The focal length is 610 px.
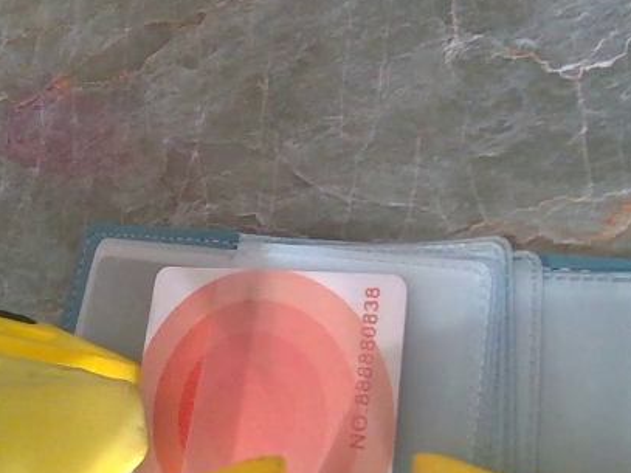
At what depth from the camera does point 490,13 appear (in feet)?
0.395

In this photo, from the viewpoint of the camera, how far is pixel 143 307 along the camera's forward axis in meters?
0.145

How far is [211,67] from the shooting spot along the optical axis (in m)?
0.169

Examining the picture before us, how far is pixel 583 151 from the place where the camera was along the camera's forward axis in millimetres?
102

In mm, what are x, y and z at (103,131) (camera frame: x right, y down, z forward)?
(-65, -32, 192)

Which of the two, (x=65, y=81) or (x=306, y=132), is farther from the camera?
(x=65, y=81)

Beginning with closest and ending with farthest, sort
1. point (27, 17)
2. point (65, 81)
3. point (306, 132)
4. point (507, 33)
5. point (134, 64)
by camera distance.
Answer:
point (507, 33) → point (306, 132) → point (134, 64) → point (65, 81) → point (27, 17)

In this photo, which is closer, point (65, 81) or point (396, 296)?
point (396, 296)

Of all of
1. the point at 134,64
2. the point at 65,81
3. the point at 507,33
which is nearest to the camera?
the point at 507,33

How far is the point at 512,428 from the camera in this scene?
93 millimetres

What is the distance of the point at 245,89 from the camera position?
0.158m

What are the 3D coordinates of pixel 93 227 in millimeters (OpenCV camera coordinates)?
(-63, -3, 176)

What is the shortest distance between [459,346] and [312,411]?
0.028 metres

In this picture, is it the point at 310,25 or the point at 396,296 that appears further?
the point at 310,25

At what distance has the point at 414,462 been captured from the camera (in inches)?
3.38

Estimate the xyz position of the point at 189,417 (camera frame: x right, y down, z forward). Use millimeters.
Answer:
(-24, 35, 115)

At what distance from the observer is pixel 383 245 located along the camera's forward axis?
0.390ft

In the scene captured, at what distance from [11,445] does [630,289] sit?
0.094 m

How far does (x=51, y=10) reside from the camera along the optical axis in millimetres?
235

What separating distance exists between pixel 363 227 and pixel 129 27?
0.121 m

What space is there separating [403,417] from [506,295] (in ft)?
0.087

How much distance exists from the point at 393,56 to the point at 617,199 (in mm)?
58
